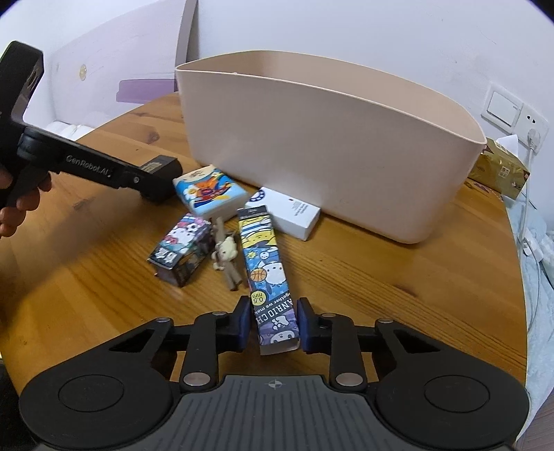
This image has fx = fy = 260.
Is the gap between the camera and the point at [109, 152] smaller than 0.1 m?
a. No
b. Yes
a
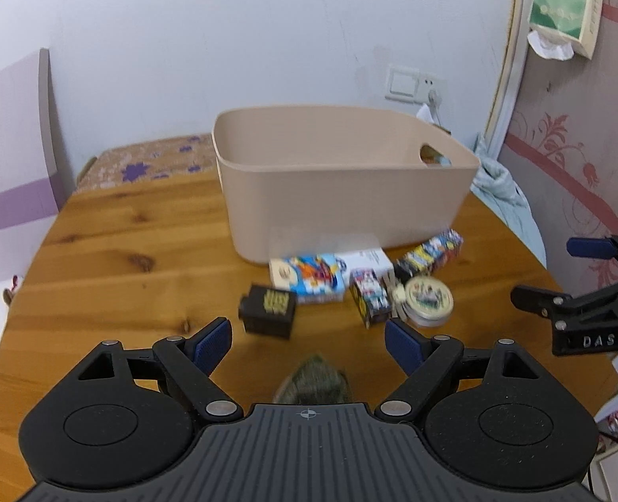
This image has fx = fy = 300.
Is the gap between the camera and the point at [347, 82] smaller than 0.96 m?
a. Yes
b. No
a
